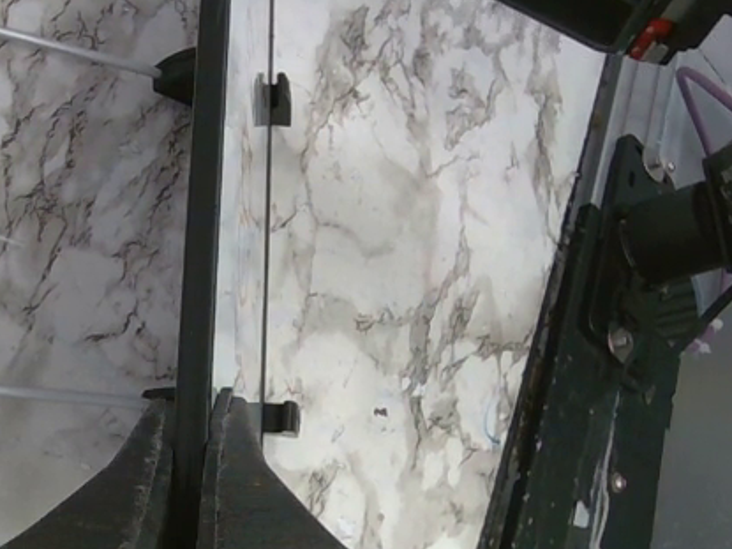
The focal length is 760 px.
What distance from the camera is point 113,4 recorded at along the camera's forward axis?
35.3 centimetres

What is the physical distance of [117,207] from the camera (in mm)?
326

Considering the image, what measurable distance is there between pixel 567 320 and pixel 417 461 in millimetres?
172

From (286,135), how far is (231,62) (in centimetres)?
26.6

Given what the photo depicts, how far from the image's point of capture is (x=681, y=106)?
2.459 feet

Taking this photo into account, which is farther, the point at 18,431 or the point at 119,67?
the point at 119,67

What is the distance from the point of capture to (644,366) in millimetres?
581

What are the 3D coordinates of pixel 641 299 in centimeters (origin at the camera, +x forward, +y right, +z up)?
(58.4, 19.1, -1.9)

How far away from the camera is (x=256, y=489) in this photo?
0.098 m

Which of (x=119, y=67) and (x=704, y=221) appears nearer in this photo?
(x=119, y=67)

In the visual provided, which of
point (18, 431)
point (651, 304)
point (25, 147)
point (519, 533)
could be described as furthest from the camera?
point (651, 304)

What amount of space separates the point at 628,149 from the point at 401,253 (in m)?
0.285

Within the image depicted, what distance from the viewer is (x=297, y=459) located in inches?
14.04

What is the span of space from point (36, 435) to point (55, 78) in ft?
0.510

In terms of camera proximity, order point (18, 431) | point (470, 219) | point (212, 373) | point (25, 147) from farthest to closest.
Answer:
point (470, 219) → point (25, 147) → point (18, 431) → point (212, 373)

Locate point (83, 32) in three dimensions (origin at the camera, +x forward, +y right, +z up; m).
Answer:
(0.337, -0.129, 0.111)

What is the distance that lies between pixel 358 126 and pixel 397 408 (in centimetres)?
16.2

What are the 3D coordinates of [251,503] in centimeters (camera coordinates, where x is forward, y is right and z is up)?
(9.2, -1.4, -2.8)

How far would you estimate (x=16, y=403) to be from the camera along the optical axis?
0.272 m

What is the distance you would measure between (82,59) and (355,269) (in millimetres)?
175

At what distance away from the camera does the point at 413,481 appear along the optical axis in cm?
40.6

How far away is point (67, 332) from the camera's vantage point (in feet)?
0.966
